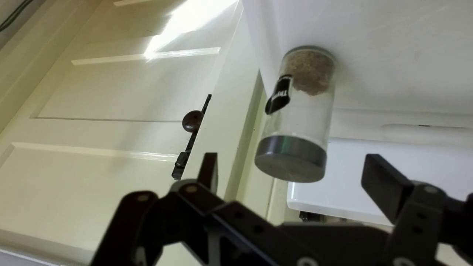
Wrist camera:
The overall length of the jar works out to 9.9 cm.
In this image, the depth of the jar is roughly 17.6 cm.
In reality, the jar is 4.6 cm wide.
